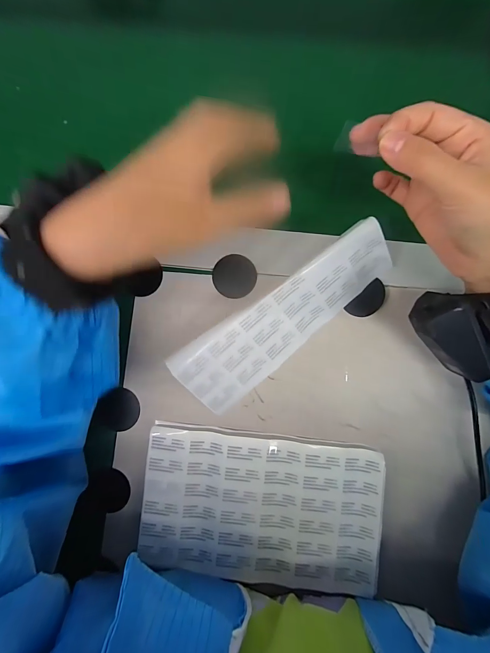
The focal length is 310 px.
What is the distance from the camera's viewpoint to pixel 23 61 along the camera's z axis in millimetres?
458

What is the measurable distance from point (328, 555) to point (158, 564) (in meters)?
0.140

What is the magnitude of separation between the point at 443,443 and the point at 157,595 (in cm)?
24.0

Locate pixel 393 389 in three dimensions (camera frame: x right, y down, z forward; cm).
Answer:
(12.5, 5.3, 26.2)

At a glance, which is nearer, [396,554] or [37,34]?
[396,554]

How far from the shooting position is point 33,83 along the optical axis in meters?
0.472

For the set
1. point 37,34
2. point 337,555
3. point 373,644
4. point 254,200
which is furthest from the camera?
point 37,34

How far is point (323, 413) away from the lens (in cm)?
26.8

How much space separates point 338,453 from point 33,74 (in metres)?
0.664

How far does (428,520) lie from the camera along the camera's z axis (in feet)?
0.880

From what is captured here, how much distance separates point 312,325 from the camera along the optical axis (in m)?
0.263

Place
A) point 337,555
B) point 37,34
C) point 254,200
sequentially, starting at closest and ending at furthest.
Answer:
1. point 254,200
2. point 337,555
3. point 37,34

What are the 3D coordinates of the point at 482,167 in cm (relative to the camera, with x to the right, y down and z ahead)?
(12.7, -8.5, 16.5)

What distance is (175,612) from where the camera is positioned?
0.177 m

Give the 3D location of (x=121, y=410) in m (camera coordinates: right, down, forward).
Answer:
(-0.108, 0.074, 0.272)

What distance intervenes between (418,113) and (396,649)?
318mm

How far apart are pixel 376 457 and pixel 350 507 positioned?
1.88 inches

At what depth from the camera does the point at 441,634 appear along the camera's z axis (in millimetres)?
182

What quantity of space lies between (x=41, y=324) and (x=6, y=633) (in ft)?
0.462

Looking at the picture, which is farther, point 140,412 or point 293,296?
point 140,412

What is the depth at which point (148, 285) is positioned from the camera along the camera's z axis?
0.899 feet

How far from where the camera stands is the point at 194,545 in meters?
0.262

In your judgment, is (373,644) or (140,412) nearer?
(373,644)
